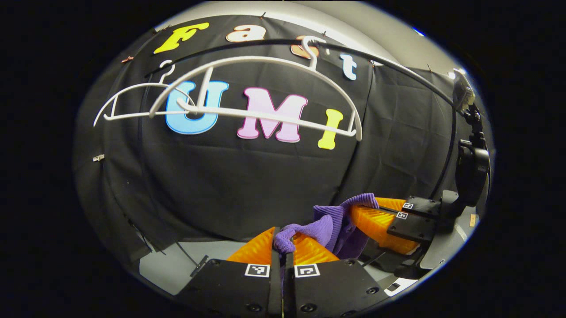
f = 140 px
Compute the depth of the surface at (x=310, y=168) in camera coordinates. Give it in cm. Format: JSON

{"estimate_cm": 89}

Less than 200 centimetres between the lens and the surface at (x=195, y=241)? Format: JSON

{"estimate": true}

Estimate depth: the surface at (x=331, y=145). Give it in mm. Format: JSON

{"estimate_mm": 915}

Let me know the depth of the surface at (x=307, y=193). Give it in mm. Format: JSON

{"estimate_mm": 952}

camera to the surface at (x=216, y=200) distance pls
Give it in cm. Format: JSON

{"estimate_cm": 74}

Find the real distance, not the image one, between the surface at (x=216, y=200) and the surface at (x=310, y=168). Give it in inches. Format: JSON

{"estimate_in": 24}

